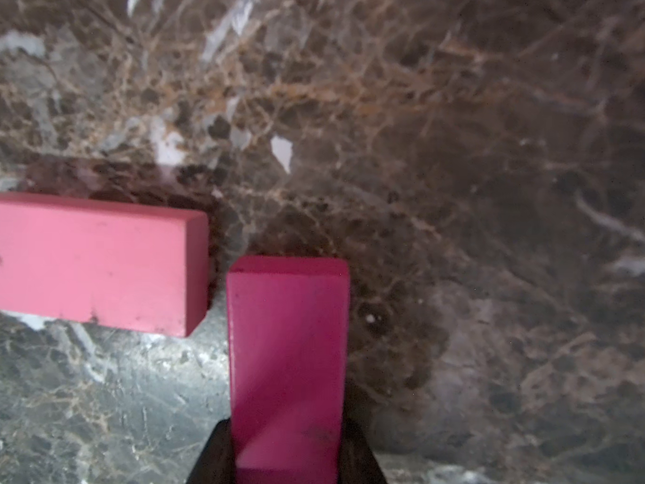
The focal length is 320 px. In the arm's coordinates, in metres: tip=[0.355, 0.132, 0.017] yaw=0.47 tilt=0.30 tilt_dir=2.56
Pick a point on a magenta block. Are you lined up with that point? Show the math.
Magenta block: pixel (287, 354)
Where the gripper would land: (283, 434)
Offset right in the picture ≈ 0.002 m
Offset up in the picture ≈ 0.031 m
Picture right, in the arm's axes = (cos(yaw), sin(yaw)) = (cos(0.47), sin(0.47)) = (0.892, 0.453)
Picture up, in the arm's axes = (-sin(yaw), cos(yaw)) = (-0.453, 0.892)
Move = offset right · picture right + offset up · picture up = 0.002 · (0.892, 0.453) + 0.031 · (-0.453, 0.892) = (-0.012, 0.029) m
Target = tip + move = (0.355, 0.132) + (-0.012, 0.029) = (0.343, 0.161) m
Distance to move = √((-0.012)² + 0.029²) = 0.031 m
Lined up (within 0.02 m)? 0.031 ≥ 0.02, so no
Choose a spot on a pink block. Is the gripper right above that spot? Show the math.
Pink block: pixel (83, 260)
Where the gripper would land: (283, 434)
Offset right in the picture ≈ -0.048 m
Offset up in the picture ≈ 0.050 m
Picture right, in the arm's axes = (cos(yaw), sin(yaw)) = (cos(0.47), sin(0.47)) = (0.892, 0.453)
Picture up, in the arm's axes = (-sin(yaw), cos(yaw)) = (-0.453, 0.892)
Move = offset right · picture right + offset up · picture up = -0.048 · (0.892, 0.453) + 0.050 · (-0.453, 0.892) = (-0.065, 0.023) m
Target = tip + move = (0.355, 0.132) + (-0.065, 0.023) = (0.290, 0.155) m
Distance to move = √((-0.065)² + 0.023²) = 0.069 m
Lined up (within 0.02 m)? 0.069 ≥ 0.02, so no
